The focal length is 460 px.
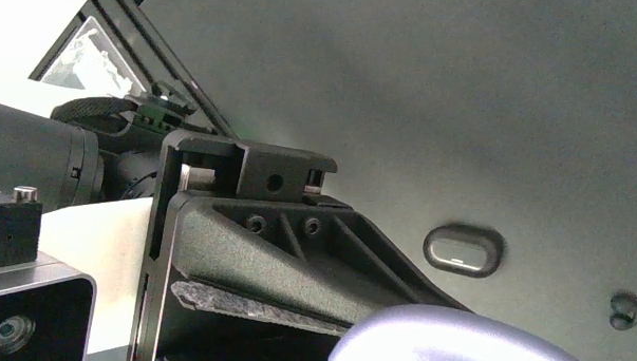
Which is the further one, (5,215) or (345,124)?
(345,124)

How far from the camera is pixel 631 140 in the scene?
35.9 cm

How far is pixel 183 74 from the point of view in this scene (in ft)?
1.871

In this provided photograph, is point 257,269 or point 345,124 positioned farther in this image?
point 345,124

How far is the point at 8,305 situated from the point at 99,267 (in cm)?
3.7

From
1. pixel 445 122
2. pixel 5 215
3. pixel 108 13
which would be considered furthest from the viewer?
pixel 108 13

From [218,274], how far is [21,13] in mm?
667

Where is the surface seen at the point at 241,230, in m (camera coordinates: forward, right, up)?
(0.131, -0.022, -0.014)

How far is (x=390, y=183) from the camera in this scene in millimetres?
444

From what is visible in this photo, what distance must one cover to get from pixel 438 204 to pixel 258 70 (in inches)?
9.99

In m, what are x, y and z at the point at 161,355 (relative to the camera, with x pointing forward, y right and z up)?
(0.140, -0.047, -0.053)

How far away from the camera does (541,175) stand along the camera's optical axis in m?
0.386

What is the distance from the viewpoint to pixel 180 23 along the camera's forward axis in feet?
1.914

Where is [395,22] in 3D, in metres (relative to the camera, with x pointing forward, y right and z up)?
(0.460, 0.078, 0.159)

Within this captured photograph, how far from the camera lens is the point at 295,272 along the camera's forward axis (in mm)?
123

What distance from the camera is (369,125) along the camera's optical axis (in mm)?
460

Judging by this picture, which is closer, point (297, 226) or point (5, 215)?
point (5, 215)

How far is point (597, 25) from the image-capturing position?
0.379m

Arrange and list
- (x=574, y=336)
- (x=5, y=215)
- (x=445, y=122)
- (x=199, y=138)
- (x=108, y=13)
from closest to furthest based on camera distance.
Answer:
(x=5, y=215) < (x=199, y=138) < (x=574, y=336) < (x=445, y=122) < (x=108, y=13)

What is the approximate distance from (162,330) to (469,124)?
350 millimetres

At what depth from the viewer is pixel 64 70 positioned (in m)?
0.658

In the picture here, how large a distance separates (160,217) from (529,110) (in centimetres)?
35.1

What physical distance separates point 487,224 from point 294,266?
320mm
